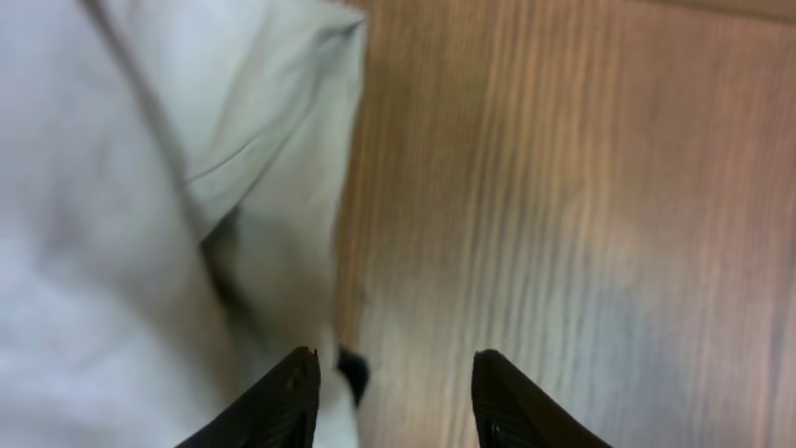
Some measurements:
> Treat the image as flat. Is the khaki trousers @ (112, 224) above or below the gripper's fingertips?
above
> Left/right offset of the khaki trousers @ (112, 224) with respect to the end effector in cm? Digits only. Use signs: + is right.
-14.0
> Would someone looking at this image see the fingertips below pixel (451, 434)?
no
